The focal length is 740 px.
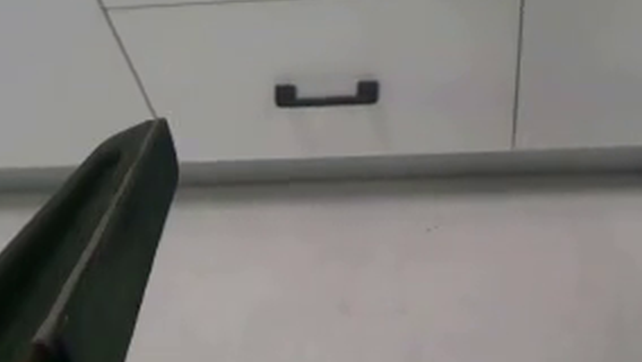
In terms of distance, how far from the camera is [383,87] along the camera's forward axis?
0.75 meters

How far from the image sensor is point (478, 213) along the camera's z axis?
88.9 centimetres

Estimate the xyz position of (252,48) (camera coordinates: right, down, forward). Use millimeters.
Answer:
(-65, -128, 722)

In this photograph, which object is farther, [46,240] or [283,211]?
[283,211]

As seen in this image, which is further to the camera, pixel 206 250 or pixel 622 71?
pixel 206 250

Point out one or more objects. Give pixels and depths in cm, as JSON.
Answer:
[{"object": "drawers", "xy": [331, 41], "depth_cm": 70.9}, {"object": "floor", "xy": [401, 347], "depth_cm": 80.7}]

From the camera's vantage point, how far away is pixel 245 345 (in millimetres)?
840

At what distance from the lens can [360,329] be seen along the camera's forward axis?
0.83m

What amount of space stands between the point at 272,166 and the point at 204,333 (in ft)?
0.70

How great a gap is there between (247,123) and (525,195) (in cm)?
35.0

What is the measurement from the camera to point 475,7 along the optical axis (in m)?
0.66

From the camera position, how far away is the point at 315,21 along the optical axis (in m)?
0.69

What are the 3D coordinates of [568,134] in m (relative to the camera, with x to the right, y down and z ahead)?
(0.271, -0.052, 0.787)

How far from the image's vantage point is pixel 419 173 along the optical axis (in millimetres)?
923

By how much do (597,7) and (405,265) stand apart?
1.205 feet

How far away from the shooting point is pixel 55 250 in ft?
0.33

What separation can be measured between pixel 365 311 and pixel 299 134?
21.2 centimetres

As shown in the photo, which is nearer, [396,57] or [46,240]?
[46,240]
